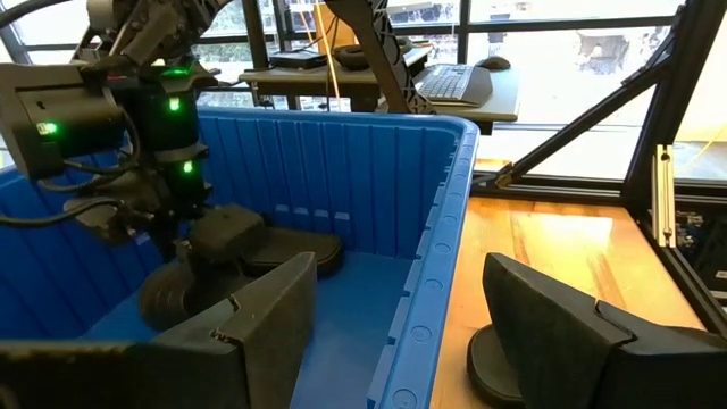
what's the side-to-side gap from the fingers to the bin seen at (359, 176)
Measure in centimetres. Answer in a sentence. To line the gripper up with the bin, it needs to move 1.9cm to the left.
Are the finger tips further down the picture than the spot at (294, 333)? No.
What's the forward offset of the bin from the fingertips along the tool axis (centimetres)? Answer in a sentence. Looking down the gripper's axis, the fingertips are behind the bin by 27.2cm.
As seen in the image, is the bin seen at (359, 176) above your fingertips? Yes.
